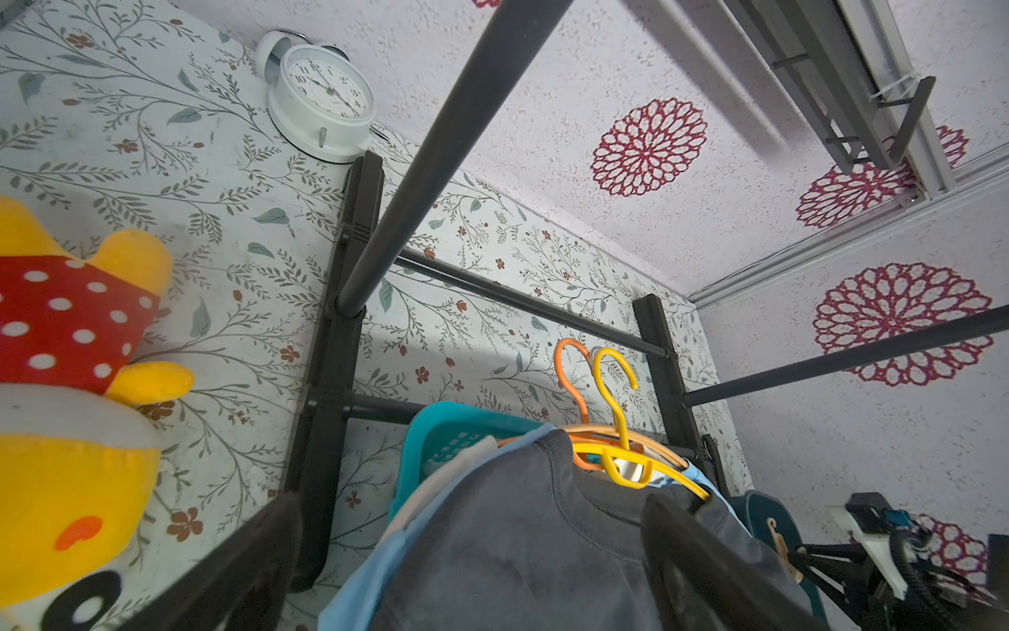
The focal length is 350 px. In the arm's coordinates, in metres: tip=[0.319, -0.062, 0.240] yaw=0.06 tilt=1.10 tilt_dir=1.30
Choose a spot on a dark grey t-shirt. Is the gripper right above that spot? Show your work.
Dark grey t-shirt: pixel (527, 555)
Spot straight below the gripper: (321, 525)
Offset right in the image ≈ 0.095 m
Offset up in the image ≈ -0.015 m
Image right, in the arm's axes = (cos(yaw), sin(yaw)) = (cos(0.06), sin(0.06)) = (0.998, 0.060)
Image up, in the arm's axes = (-sin(yaw), cos(yaw)) = (-0.060, 0.998)
Move = offset right × image right + offset up × image up = 0.095 × (0.998, 0.060) + (-0.015) × (-0.060, 0.998) = (0.096, -0.009) m
Target = tip + move = (0.319, -0.062) + (0.096, -0.009) = (0.415, -0.071) m
Distance to move = √(0.096² + (-0.009)²) = 0.096 m
Lined up (within 0.02 m)? 0.096 ≥ 0.02, so no
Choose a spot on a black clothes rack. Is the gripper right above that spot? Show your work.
Black clothes rack: pixel (369, 251)
Spot straight below the gripper: (321, 525)
Offset right in the image ≈ -0.020 m, after correcting for the viewing angle (in raw pixels, the point is right of the landing spot)
Offset up in the image ≈ 0.151 m
Image right, in the arm's axes = (cos(yaw), sin(yaw)) = (cos(0.06), sin(0.06)) = (0.998, 0.060)
Image up, in the arm's axes = (-sin(yaw), cos(yaw)) = (-0.060, 0.998)
Move = offset right × image right + offset up × image up = -0.020 × (0.998, 0.060) + 0.151 × (-0.060, 0.998) = (-0.029, 0.149) m
Target = tip + move = (0.319, -0.062) + (-0.029, 0.149) = (0.290, 0.087) m
Distance to move = √((-0.029)² + 0.149²) = 0.152 m
Lined up (within 0.02 m)? 0.152 ≥ 0.02, so no
